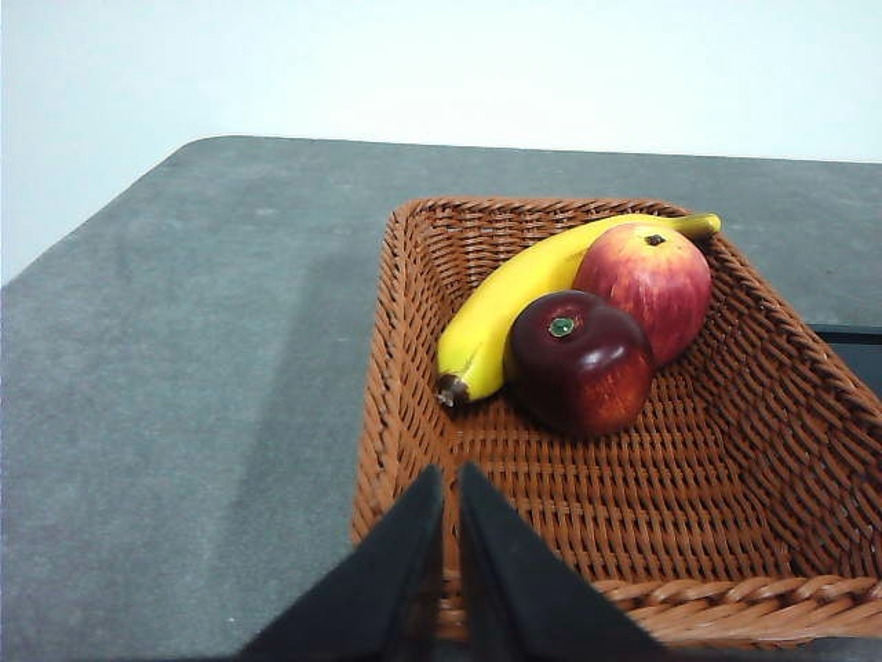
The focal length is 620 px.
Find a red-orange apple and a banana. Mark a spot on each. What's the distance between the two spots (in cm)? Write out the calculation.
Red-orange apple: pixel (648, 269), depth ≈ 30.6 cm
Banana: pixel (543, 268), depth ≈ 34.4 cm
Gap in the image plane ≈ 4.6 cm
Depth gap = 34.4 − 30.6 = 3.8 cm
Distance = √(gap in the image plane² + depth gap²) = √(4.6² + 3.8²) = 6.0 cm
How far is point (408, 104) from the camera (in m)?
0.687
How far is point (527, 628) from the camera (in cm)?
7.0
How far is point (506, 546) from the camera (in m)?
0.088
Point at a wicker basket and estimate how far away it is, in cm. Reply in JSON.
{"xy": [724, 517], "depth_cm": 25.6}
